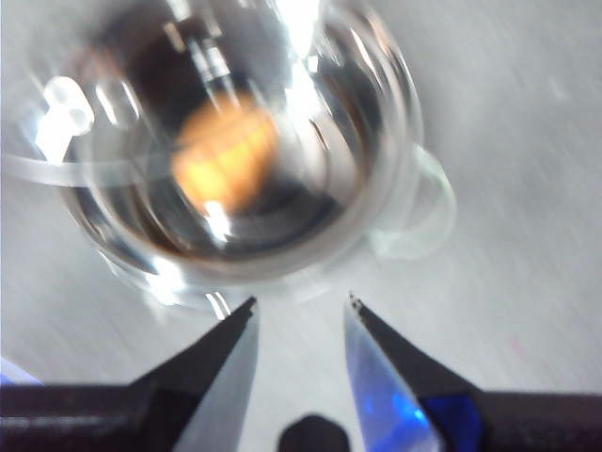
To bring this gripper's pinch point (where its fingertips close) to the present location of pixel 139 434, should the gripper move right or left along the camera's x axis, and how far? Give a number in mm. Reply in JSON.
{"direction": "left", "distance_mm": 21}

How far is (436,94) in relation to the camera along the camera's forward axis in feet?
1.397

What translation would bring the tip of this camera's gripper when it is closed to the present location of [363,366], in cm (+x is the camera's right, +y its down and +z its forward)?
(1.4, 1.0, -2.6)

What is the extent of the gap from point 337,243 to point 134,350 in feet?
0.724

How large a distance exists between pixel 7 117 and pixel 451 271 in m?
0.447

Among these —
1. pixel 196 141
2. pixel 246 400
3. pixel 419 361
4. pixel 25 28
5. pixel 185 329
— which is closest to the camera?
pixel 419 361

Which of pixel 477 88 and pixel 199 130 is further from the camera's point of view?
pixel 477 88

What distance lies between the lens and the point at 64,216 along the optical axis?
0.397m

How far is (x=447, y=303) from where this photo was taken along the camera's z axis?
1.318ft

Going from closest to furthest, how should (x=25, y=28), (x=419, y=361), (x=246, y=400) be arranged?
(x=419, y=361) < (x=246, y=400) < (x=25, y=28)

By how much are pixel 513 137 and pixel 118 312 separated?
412 millimetres

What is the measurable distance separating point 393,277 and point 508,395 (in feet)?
1.144

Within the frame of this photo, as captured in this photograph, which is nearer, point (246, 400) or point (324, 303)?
point (246, 400)

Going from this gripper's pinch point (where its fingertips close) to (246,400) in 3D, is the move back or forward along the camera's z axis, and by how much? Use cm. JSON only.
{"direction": "back", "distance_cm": 2.0}

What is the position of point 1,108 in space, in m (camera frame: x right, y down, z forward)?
(-0.291, -0.110, 0.402)

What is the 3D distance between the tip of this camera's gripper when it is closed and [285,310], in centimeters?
26.8

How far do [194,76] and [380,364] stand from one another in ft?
1.073

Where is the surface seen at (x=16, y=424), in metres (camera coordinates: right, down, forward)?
(-0.036, 0.025, 0.052)

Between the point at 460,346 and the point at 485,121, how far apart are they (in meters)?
0.221

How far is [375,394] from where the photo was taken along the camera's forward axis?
9.9 centimetres

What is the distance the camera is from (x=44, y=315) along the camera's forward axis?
0.384 meters

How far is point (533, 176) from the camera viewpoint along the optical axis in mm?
419

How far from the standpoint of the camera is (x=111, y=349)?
0.383m

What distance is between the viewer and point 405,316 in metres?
0.399

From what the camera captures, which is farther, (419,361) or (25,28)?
(25,28)

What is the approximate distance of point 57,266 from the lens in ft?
1.282

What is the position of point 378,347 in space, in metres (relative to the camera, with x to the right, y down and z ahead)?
(0.016, 0.028, 0.097)
